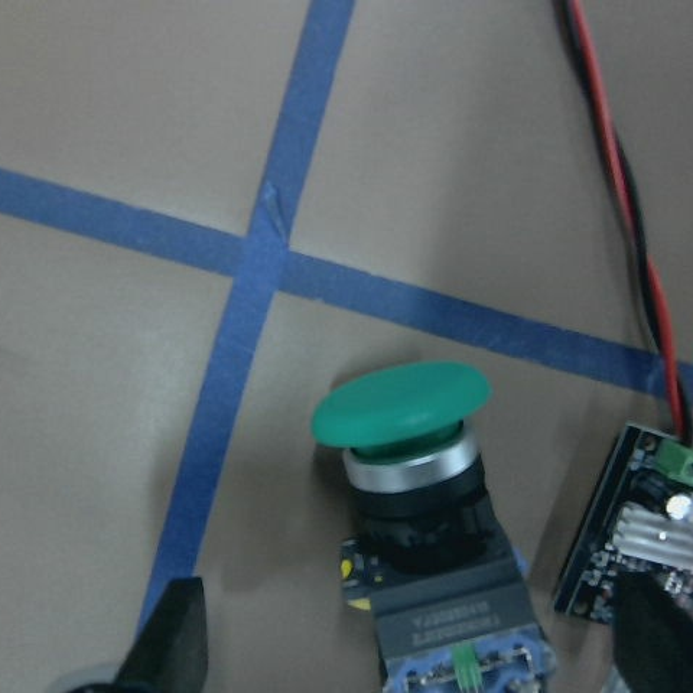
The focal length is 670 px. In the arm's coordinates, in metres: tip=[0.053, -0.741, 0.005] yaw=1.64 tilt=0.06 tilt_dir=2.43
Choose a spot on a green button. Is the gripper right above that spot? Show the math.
Green button: at (403, 403)
Where the gripper would land: (403, 589)
Error right in the picture: about -0.003 m
Error up in the picture: about 0.049 m
Picture right, in the arm's axes = (cos(yaw), sin(yaw)) = (cos(1.64), sin(1.64)) = (-0.069, 0.998)
Picture up, in the arm's axes = (-sin(yaw), cos(yaw)) = (-0.998, -0.069)
Move = error right * picture right + error up * picture up = -0.003 * (-0.069, 0.998) + 0.049 * (-0.998, -0.069) = (-0.049, -0.006) m
New position = tip + move = (0.053, -0.741) + (-0.049, -0.006) = (0.004, -0.747) m
Length of the move = sqrt((-0.049)^2 + (-0.006)^2) = 0.049 m
Lined up (within 0.02 m)? 0.049 >= 0.02, so no
